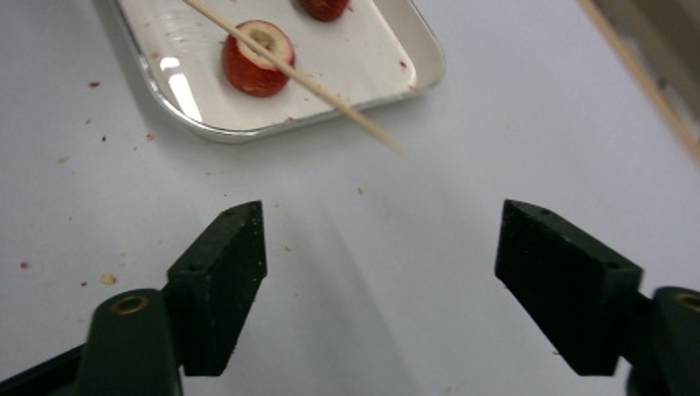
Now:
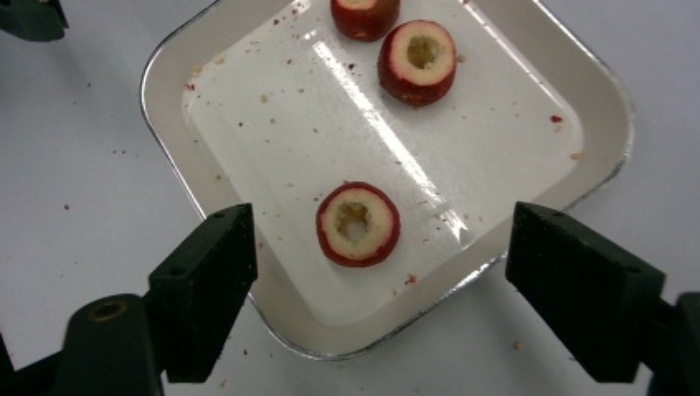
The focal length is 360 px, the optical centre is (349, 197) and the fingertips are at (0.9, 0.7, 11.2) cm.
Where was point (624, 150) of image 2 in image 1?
[439, 75]
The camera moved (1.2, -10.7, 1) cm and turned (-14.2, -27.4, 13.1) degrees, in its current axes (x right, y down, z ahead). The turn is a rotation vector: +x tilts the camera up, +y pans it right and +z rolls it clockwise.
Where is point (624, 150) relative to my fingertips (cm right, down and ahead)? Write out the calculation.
Same point in image 1: (439, 75)
Lens distortion: small
With the camera's turn undone = (439, 75) rotated by (14.2, 27.4, -13.1) degrees = (639, -146)
Disparity in y = -146 - 150 = -296 px
Pixels from centre = -146 - 197 = -343 px
Depth = (focal length * move down - pixels from centre * move ahead) / disparity = (360 * (-10.7) - (-343) * 1) / (-296) = (-3852 - (-343)) / (-296) = -3509 / (-296) = 11.9 cm
Right of the camera = (x - centre x) * depth / focal length = (624 - 349) * 11.9 / 360 = 9.1 cm
Down from the camera = (y - centre y) * depth / focal length = (150 - 197) * 11.9 / 360 = -1.6 cm
From the fingertips = (right, down, depth) - fingertips = (9.1, -1.6, 11.9) - (0.9, 0.7, 11.2) = (8.2, -2.3, 0.7) cm
Between the fingers? no
